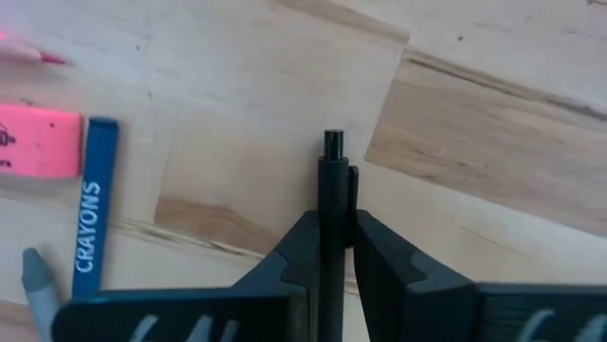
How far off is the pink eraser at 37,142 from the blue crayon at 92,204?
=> 2.4cm
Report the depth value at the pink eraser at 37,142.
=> 9.3cm
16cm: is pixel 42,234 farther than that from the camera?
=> no
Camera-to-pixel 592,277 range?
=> 11.9cm
